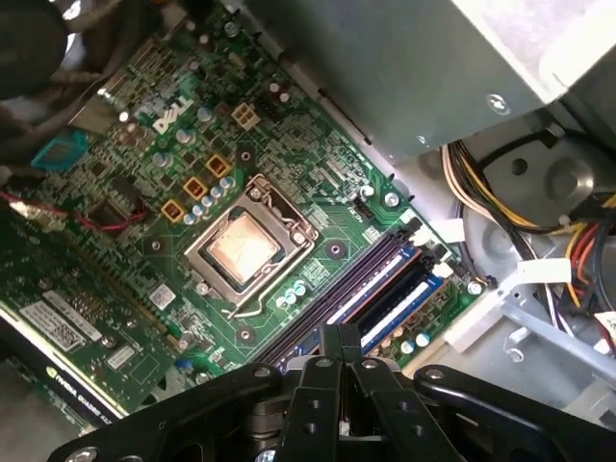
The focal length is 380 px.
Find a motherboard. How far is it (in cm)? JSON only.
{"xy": [225, 225], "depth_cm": 21.8}
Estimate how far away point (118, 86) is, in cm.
21.6
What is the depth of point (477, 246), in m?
0.234
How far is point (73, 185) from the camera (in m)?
0.222
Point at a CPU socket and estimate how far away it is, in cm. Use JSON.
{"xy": [262, 236], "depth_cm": 21.9}
